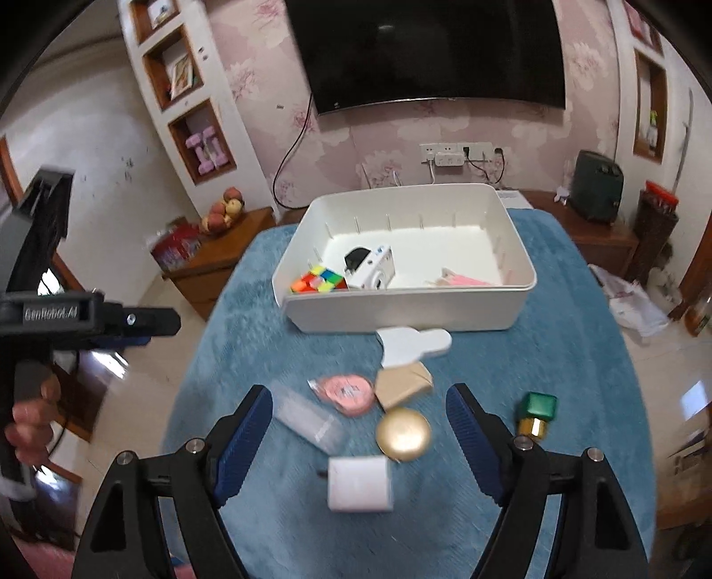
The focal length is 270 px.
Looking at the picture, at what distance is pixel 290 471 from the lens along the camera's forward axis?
0.249 meters

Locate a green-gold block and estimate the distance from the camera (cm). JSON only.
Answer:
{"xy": [536, 411], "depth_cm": 20.2}

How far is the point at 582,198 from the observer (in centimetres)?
83.2

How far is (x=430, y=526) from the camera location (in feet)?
0.619

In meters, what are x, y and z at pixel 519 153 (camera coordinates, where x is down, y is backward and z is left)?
(-0.733, -0.932, -0.725)

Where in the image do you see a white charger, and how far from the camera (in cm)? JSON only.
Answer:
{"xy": [360, 483], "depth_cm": 20.5}

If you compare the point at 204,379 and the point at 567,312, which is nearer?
the point at 567,312

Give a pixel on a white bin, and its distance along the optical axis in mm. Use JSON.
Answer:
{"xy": [410, 311], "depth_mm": 299}

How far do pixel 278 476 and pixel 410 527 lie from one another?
0.144 metres

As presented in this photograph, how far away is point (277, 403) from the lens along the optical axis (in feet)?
0.802

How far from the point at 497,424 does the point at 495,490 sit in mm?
24

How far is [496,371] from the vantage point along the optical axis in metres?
0.273

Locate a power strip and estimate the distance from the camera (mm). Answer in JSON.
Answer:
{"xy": [450, 156], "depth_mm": 1000}

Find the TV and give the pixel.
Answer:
(426, 48)

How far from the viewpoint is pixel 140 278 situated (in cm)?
170.6

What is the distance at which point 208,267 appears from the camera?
97.1cm

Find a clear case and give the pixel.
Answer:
[307, 419]

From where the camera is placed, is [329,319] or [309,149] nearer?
[329,319]

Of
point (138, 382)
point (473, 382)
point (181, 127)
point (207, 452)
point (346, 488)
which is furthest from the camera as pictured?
point (138, 382)

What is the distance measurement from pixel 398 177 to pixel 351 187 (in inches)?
8.94

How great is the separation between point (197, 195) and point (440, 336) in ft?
4.540

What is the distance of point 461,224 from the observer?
0.444m

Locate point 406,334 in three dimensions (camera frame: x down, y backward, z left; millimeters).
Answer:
(22, -311, -53)
